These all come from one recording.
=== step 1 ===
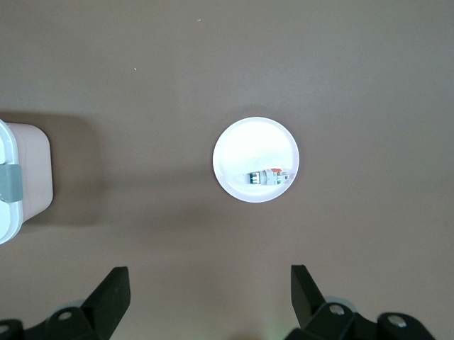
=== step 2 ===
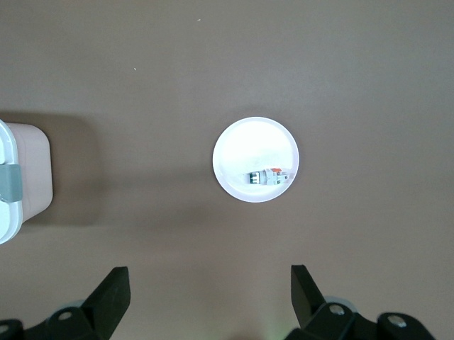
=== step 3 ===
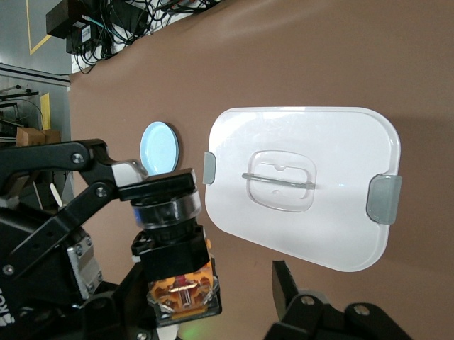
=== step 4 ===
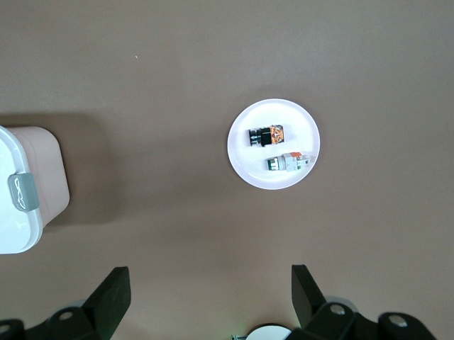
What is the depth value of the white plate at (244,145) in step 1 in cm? 59.6 cm
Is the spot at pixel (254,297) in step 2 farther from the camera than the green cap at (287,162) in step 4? Yep
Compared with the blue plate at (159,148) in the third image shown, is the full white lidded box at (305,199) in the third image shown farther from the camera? Nope
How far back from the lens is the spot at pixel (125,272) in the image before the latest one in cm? 105.7 cm
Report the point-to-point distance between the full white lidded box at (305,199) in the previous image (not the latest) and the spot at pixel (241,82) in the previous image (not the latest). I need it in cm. 37.2 cm
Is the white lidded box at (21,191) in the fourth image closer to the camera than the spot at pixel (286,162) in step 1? Yep
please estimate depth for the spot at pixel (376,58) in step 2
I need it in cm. 56.7 cm
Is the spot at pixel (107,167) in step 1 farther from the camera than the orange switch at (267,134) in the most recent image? Yep
